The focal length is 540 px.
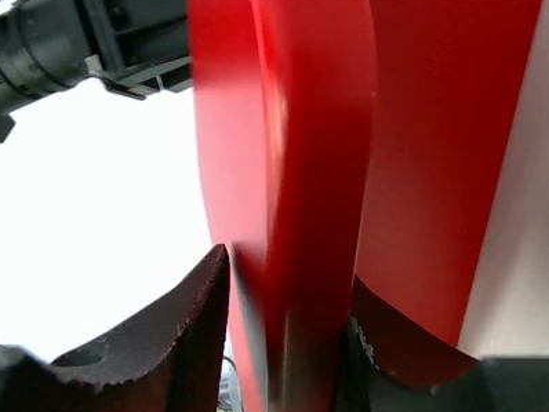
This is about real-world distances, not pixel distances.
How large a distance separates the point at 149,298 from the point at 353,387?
2.833 feet

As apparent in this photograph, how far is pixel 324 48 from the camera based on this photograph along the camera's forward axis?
69 millimetres

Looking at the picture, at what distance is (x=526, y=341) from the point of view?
152 mm

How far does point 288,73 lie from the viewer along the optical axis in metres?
0.068

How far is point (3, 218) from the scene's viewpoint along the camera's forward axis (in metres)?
0.763

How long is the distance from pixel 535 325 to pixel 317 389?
76mm

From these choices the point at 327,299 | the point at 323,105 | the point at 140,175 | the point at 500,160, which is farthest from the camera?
the point at 140,175

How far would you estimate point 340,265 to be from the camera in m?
0.086

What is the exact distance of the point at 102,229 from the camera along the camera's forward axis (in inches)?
31.88

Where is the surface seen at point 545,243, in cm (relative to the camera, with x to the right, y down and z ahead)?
(7.0, 1.0, 13.9)

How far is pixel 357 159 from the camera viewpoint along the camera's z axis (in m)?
0.075

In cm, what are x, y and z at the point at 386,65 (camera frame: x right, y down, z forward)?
(2.5, -3.1, 11.9)

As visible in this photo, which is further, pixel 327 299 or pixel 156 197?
pixel 156 197

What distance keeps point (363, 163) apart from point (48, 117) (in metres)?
0.709

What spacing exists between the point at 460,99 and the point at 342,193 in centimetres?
6.9

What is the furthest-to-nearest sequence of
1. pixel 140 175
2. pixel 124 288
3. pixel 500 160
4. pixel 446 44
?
pixel 124 288, pixel 140 175, pixel 500 160, pixel 446 44

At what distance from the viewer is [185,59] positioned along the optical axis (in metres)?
0.304

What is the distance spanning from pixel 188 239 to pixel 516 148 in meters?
0.741

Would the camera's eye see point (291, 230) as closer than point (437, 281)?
Yes

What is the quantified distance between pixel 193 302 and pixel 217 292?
0.040 ft

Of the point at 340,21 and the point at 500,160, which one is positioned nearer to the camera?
the point at 340,21

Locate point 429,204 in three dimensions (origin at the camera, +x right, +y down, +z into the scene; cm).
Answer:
(4.2, 0.0, 14.5)

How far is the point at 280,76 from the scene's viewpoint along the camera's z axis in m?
0.069
